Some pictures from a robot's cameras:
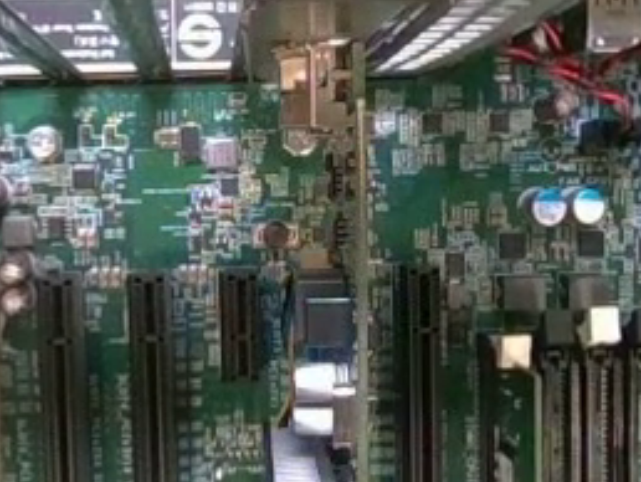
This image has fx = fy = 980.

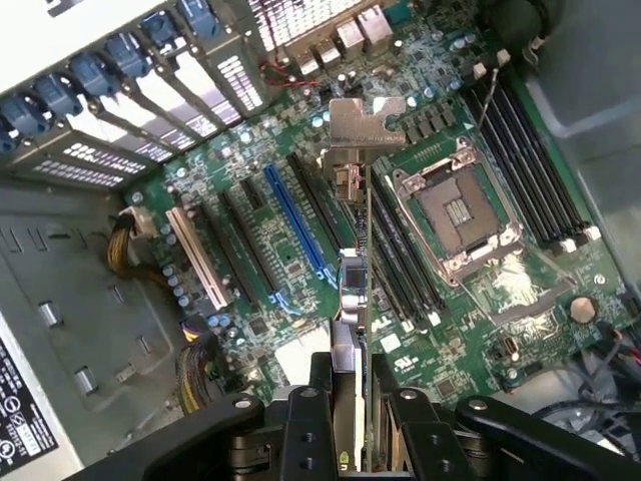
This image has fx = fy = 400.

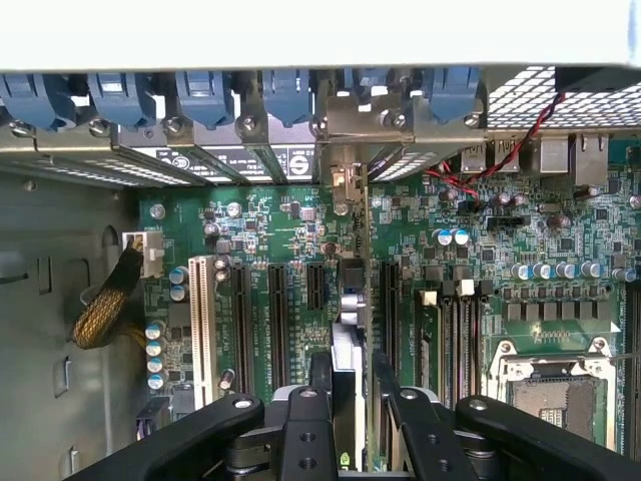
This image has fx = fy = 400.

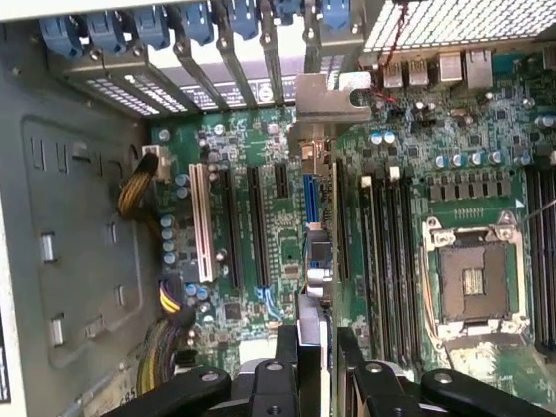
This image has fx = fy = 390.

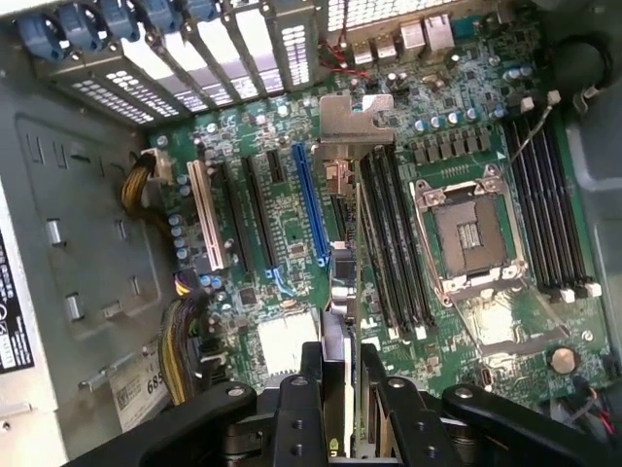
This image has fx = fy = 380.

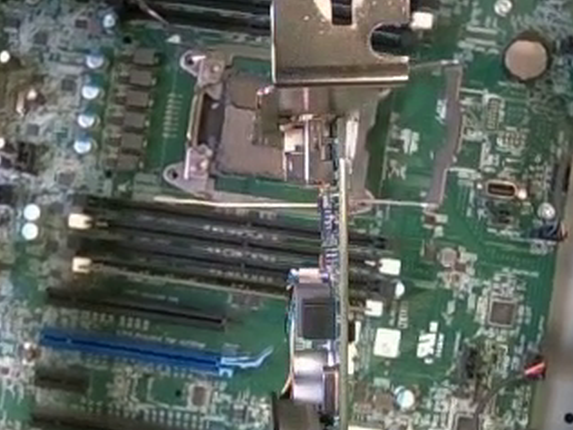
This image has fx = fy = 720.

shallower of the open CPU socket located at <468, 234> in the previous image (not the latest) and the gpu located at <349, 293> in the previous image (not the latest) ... The gpu
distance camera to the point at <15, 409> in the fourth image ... 15.4 cm
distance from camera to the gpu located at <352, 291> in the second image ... 14.3 cm
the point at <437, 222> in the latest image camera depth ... 34.7 cm
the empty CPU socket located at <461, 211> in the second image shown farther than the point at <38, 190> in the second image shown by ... 7.2 cm
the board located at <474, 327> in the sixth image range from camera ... 34.6 cm
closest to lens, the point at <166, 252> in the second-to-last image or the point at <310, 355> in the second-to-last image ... The point at <310, 355> in the second-to-last image
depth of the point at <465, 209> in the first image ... 23.1 cm
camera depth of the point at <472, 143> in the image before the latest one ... 29.1 cm
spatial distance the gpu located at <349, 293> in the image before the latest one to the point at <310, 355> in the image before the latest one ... 2.7 cm
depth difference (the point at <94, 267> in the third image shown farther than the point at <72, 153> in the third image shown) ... 7.5 cm
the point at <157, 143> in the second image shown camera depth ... 27.7 cm
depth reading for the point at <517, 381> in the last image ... 34.4 cm
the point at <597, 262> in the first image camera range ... 23.5 cm
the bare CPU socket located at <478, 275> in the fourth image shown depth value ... 28.7 cm
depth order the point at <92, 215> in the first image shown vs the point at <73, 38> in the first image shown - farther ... The point at <92, 215> in the first image shown
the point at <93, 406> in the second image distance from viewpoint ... 19.6 cm
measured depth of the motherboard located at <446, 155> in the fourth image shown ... 28.7 cm
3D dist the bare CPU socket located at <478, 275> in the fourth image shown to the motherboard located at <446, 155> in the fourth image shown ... 9.3 cm
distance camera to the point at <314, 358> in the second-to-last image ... 13.0 cm
